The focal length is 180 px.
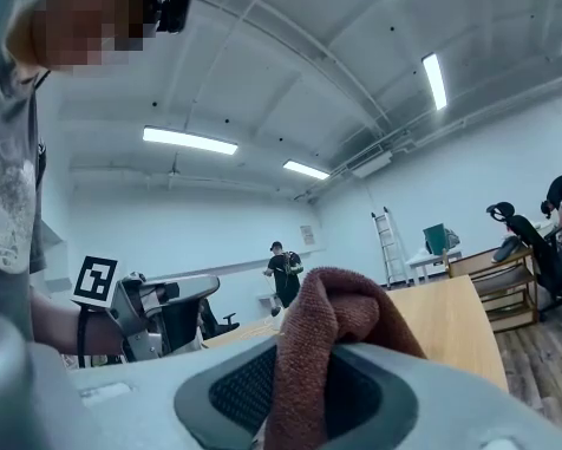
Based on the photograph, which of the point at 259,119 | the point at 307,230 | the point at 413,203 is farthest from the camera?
the point at 307,230

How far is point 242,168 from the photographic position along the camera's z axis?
144.73 inches

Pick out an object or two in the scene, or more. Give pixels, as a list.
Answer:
- cloth (318,344)

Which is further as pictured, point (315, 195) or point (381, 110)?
point (315, 195)

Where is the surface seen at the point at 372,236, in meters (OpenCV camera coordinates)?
(2.331, 0.267, 4.181)

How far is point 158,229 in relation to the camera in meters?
2.803

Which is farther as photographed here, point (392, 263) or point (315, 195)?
point (315, 195)

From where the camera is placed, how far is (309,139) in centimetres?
353.9

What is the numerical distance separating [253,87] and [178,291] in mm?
2870

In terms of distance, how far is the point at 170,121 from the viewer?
2.257 meters

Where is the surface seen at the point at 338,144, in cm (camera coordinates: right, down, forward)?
(127.1, -187.4, 384.0)

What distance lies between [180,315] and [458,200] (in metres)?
4.501

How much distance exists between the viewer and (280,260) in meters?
3.110

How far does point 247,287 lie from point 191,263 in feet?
3.824

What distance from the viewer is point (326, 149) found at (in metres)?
3.915

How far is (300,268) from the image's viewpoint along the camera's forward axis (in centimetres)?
304.9

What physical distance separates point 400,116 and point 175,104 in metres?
4.216

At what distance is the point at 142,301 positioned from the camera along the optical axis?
183 millimetres
